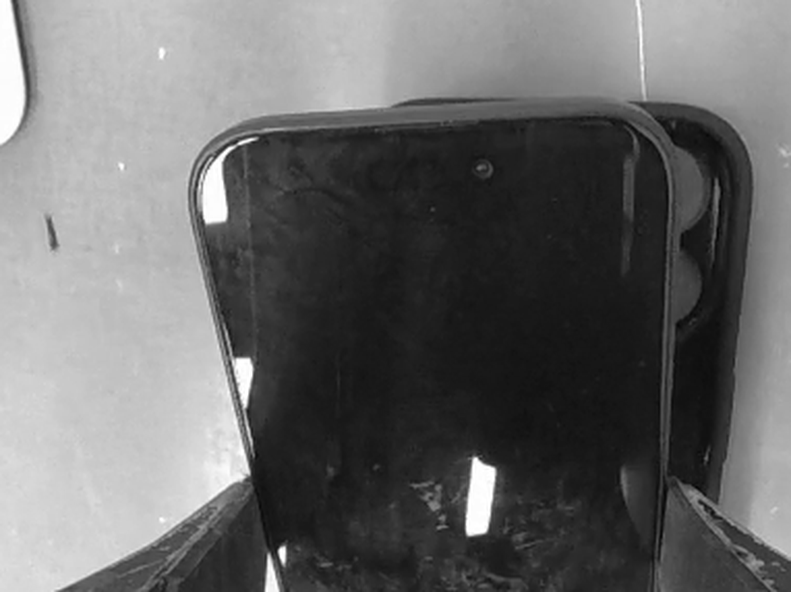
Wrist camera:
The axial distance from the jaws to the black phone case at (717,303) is 3.2 cm.
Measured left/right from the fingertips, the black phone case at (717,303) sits 4.7 cm right.
